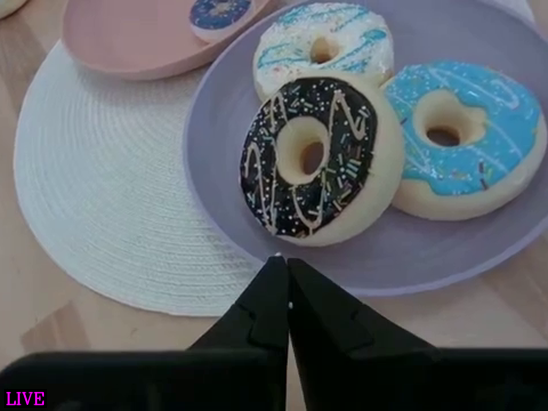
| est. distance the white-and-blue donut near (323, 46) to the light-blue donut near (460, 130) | 93 millimetres |
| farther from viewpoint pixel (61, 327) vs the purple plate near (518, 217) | pixel (61, 327) |
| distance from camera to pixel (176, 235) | 211 millimetres |
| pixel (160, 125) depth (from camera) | 253 millimetres |
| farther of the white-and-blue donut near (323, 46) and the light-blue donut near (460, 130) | the white-and-blue donut |
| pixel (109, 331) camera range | 194 millimetres |
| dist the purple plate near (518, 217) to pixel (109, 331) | 206 millimetres |
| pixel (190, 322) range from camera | 188 millimetres |
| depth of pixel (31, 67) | 319 millimetres |
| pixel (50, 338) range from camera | 199 millimetres |
